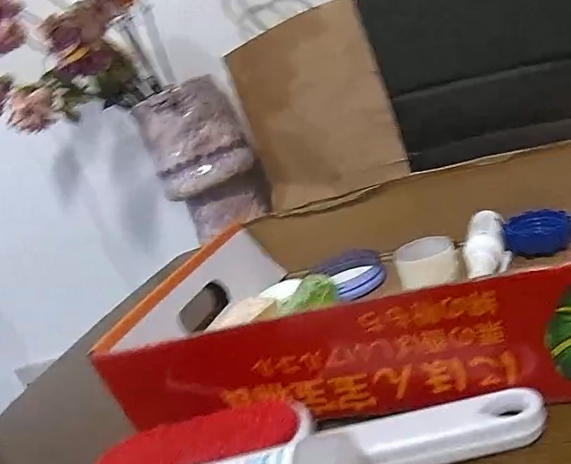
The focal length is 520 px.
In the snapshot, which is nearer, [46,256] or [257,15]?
[257,15]

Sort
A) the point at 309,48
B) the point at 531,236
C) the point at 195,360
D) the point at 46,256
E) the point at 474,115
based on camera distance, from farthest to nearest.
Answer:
the point at 46,256, the point at 309,48, the point at 474,115, the point at 531,236, the point at 195,360

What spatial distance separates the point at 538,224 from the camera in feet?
1.171

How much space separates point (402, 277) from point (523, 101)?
264 mm

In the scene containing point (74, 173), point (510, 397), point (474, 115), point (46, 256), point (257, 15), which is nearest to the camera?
point (510, 397)

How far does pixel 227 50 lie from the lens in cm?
72.3

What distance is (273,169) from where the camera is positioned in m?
0.711

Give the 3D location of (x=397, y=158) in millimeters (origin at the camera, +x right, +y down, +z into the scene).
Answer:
(128, -89, 600)

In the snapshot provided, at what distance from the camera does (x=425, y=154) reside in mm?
564

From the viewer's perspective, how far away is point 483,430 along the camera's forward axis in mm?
188

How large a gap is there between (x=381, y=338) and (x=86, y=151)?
0.807 metres

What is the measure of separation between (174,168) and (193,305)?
0.330 metres

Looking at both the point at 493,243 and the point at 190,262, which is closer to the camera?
the point at 493,243

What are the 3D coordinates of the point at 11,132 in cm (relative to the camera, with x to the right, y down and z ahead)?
(-54.4, -23.0, 94.9)

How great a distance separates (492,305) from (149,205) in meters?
0.764

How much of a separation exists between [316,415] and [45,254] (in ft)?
3.138

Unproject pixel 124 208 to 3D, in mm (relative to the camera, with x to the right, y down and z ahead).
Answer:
(-286, -51, 912)

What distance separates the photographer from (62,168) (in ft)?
3.066

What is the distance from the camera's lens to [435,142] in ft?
1.816

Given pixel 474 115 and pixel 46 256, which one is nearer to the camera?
pixel 474 115

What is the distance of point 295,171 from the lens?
687 mm

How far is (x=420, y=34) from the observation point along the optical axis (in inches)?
20.47

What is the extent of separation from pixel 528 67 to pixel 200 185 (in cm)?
42.1
